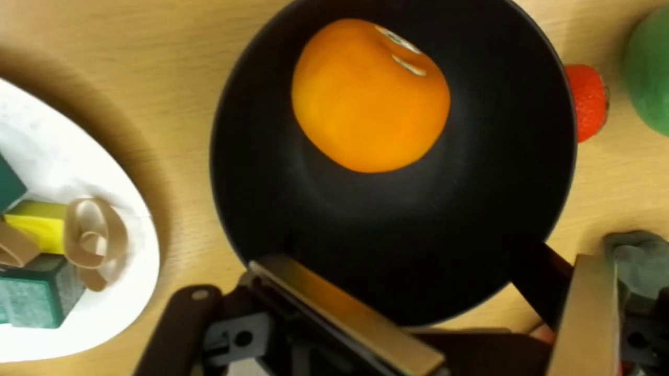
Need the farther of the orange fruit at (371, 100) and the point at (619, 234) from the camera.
I think the point at (619, 234).
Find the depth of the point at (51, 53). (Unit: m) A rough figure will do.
The camera is 0.20 metres from the point at (51, 53).
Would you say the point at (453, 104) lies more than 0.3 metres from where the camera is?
no
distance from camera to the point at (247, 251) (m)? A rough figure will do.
It's about 0.20 metres away.
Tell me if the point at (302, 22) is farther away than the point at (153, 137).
no
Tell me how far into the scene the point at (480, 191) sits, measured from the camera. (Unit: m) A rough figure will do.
Close to 0.24 metres.
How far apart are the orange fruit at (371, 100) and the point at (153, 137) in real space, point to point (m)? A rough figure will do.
Somewhere around 0.14 metres.
